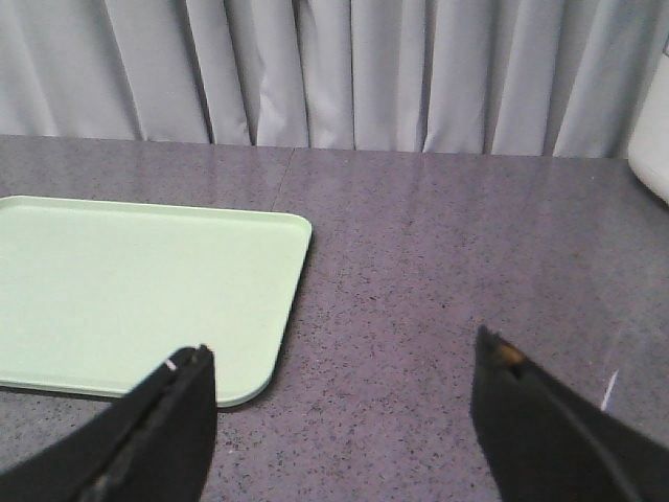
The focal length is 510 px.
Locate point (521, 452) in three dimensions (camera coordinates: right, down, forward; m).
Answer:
(0.033, 0.037, 0.090)

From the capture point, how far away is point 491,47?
671 mm

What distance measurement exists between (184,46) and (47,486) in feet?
2.41

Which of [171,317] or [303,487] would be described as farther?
[171,317]

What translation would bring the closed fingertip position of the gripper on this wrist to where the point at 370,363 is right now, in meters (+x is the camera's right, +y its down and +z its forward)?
(0.028, 0.065, 0.287)

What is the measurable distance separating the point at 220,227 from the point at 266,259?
3.29 inches

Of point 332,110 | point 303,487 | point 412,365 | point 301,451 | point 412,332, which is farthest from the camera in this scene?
point 332,110

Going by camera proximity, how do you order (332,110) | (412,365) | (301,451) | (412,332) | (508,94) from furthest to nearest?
(332,110)
(508,94)
(412,332)
(412,365)
(301,451)

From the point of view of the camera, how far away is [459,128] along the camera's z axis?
0.73 m

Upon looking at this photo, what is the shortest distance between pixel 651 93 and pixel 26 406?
70.7cm

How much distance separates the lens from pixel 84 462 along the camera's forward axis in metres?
0.07

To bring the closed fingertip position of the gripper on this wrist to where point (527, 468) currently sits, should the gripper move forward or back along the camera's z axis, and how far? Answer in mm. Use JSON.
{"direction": "back", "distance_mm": 28}

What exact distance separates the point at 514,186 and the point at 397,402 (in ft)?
1.28

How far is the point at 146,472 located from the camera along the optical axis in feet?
0.26

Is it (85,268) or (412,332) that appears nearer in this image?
(412,332)

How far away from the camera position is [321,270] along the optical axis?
0.51m

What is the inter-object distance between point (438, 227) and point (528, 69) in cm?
26.5

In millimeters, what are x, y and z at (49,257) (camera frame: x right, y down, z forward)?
(-278, 19, 513)

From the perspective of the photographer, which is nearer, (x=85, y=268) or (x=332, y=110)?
(x=85, y=268)

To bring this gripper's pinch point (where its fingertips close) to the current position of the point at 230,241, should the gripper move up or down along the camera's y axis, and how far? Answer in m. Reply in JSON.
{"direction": "up", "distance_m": 0.030}

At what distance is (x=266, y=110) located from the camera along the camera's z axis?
0.76m

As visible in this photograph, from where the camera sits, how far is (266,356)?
1.318 ft

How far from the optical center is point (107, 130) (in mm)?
796

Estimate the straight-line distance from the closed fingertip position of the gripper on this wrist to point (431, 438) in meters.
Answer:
0.26

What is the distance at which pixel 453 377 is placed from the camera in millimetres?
393

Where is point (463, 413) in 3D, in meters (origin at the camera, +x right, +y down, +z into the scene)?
(0.093, 0.123, 0.365)

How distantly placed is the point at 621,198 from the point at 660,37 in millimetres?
205
